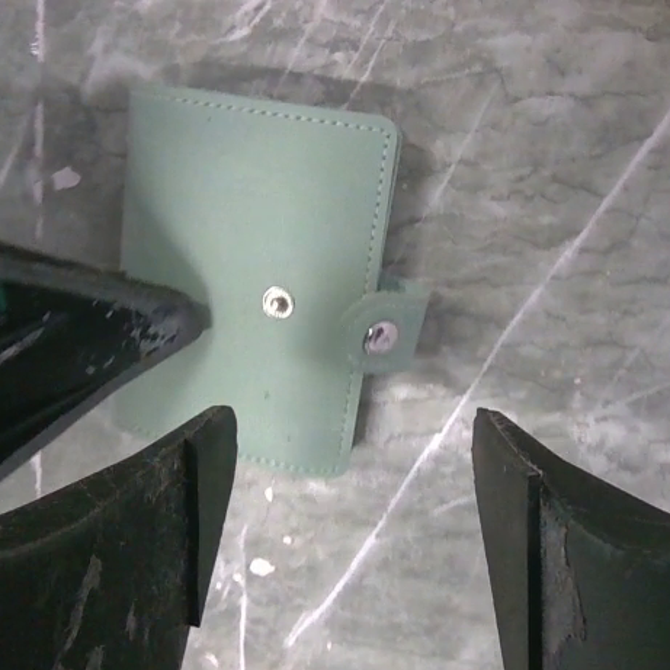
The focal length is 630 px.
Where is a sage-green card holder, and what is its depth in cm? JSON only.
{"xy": [260, 178], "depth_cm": 16.7}
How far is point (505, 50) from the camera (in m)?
0.166
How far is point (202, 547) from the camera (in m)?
0.119
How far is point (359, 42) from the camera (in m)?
0.171
